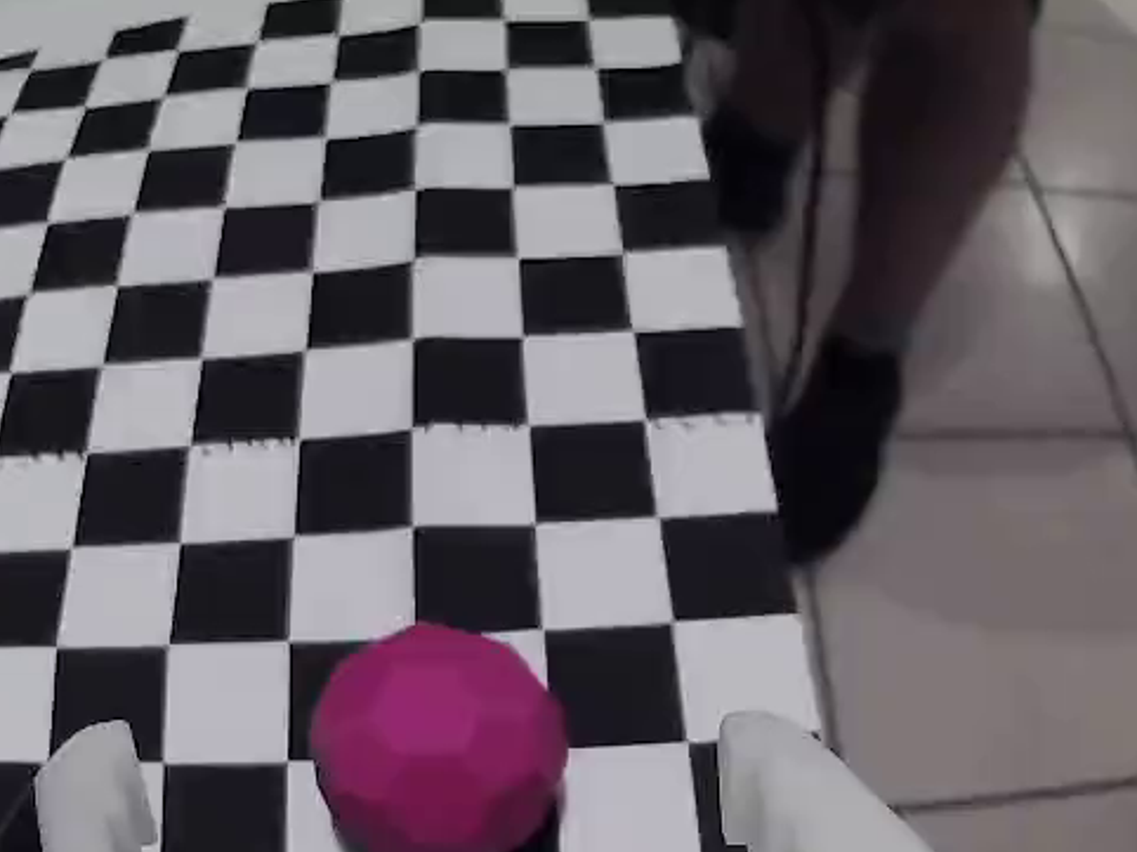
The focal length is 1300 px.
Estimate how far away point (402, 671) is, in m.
0.16
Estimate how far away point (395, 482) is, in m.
0.21
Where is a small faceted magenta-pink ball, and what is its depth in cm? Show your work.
Pixel: (437, 739)
Opposite edges: (329, 800), (551, 696)
Apparent span = √((551 − 329)² + (800 − 696)²) = 245 px
True span ≈ 3.2 cm
Distance = focal length × true span ÷ apparent span = 1300 × 3.2 ÷ 245 = 17.0 cm
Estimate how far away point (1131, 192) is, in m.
0.99
